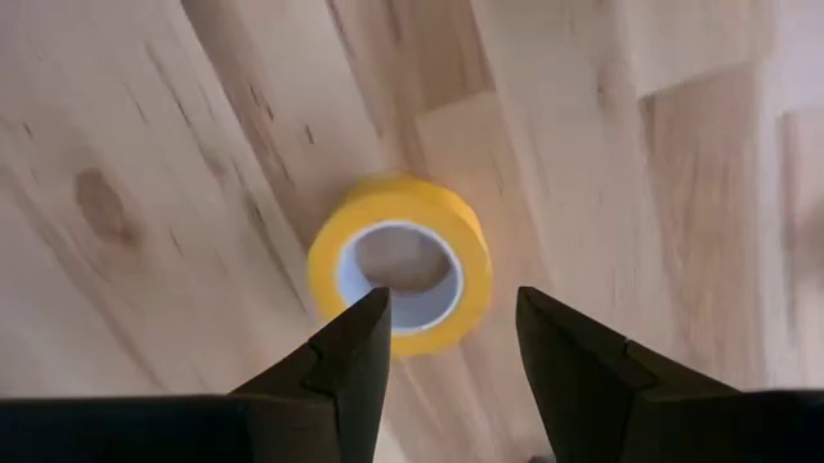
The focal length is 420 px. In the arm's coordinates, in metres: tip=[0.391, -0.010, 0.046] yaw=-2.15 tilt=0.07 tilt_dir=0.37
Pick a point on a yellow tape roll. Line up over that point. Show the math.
Yellow tape roll: at (395, 201)
Where the gripper would land: (455, 261)
Error right in the picture ≈ -0.019 m
Error up in the picture ≈ 0.020 m
Picture right, in the arm's axes = (cos(yaw), sin(yaw)) = (cos(-2.15), sin(-2.15)) = (-0.547, -0.837)
Picture up, in the arm's axes = (-sin(yaw), cos(yaw)) = (0.837, -0.547)
Move = error right × picture right + error up × picture up = -0.019 × (-0.547, -0.837) + 0.020 × (0.837, -0.547) = (0.027, 0.005) m
New position = tip + move = (0.391, -0.010) + (0.027, 0.005) = (0.418, -0.005) m
Length of the move = √(0.027² + 0.005²) = 0.027 m
Lined up before the move (within 0.02 m)? 0.027 ≥ 0.02, so no
